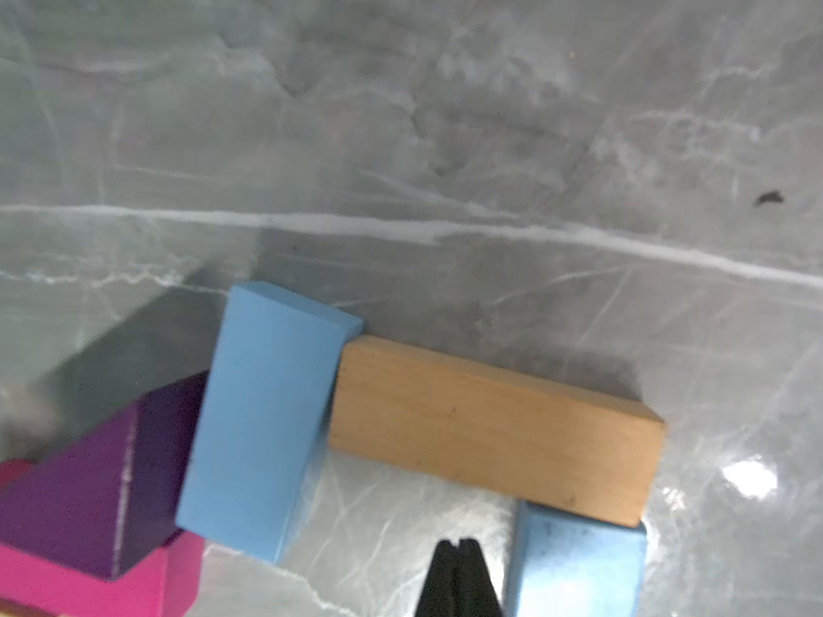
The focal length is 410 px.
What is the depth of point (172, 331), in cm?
11.5
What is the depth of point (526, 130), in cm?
10.0
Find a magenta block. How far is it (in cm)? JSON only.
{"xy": [141, 603], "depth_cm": 10.8}
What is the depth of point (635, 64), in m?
0.097
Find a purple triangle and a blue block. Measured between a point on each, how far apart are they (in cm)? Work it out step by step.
Purple triangle: at (89, 512), depth ≈ 8.9 cm
Blue block: at (576, 560), depth ≈ 9.5 cm
Offset in the image plane ≈ 10.9 cm
Depth offset = 9.5 - 8.9 = 0.6 cm
Straight-line distance = √(offset in the image plane² + depth offset²) = √(10.9² + 0.6²) = 10.9 cm
